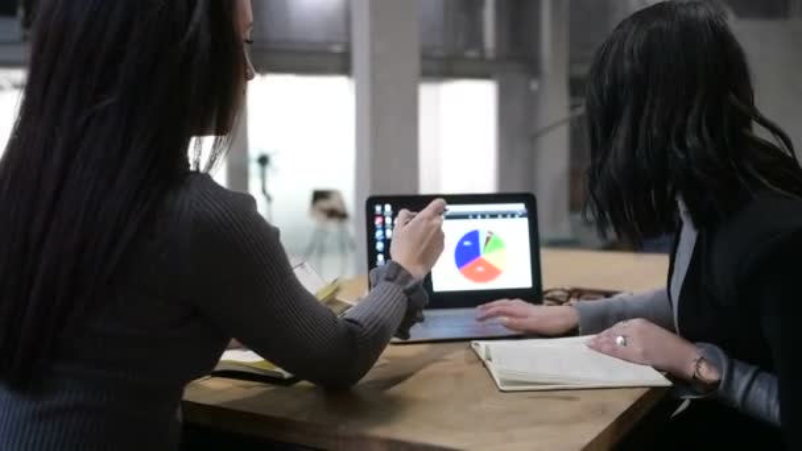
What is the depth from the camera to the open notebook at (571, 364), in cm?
128.3
